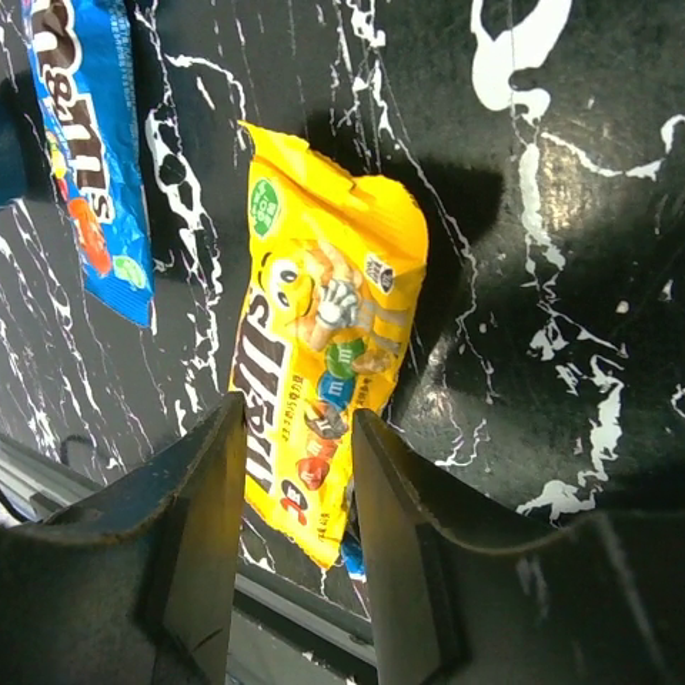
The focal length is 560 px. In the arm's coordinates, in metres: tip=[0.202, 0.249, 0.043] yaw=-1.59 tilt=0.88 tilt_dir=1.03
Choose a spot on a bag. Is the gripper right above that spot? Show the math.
Bag: pixel (331, 328)
Where the gripper would land: (326, 403)
Offset right in the image: about 0.001 m
Offset up in the image: about 0.023 m
Image right, in the arm's axes = (cos(yaw), sin(yaw)) = (cos(-1.59), sin(-1.59)) = (-0.019, -1.000)
Image up, in the arm's axes = (-sin(yaw), cos(yaw)) = (1.000, -0.019)
Move = offset right * image right + offset up * image up = 0.001 * (-0.019, -1.000) + 0.023 * (1.000, -0.019) = (0.023, -0.001) m
Goal = tip + move = (0.202, 0.249) + (0.023, -0.001) = (0.225, 0.248) m
Distance to move = sqrt(0.023^2 + (-0.001)^2) = 0.023 m
Lined up (within 0.02 m)? 0.023 >= 0.02, so no
